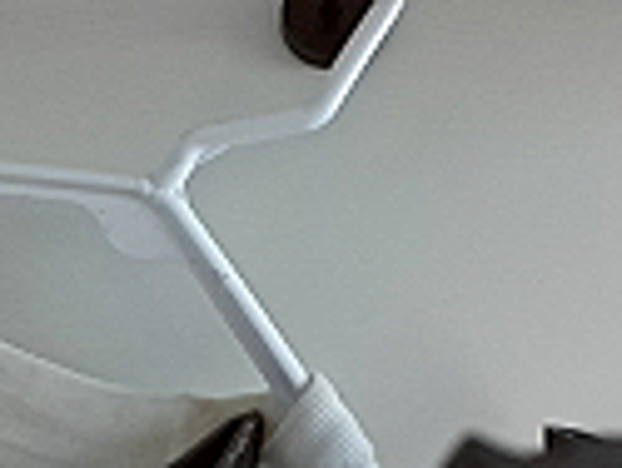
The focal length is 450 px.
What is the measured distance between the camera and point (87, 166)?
16.6 centimetres

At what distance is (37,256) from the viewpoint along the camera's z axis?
6.25 inches

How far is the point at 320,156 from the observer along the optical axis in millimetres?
164

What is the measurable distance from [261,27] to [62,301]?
0.414 feet

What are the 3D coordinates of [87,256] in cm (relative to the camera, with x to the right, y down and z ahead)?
(-7.9, 0.8, 15.8)

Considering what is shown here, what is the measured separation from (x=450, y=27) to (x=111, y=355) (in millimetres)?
173

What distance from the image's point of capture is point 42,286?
15.6cm

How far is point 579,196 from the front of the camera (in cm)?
15.6

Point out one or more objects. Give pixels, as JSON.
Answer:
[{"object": "hanger", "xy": [216, 266]}]

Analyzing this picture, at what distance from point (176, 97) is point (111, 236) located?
0.058 meters

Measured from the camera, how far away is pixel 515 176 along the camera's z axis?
0.158 meters

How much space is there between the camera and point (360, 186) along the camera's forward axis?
0.161 meters

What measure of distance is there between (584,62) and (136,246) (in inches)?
7.01

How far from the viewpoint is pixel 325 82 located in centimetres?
17.1

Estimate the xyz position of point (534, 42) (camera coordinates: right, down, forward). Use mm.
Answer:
(86, -73, 170)
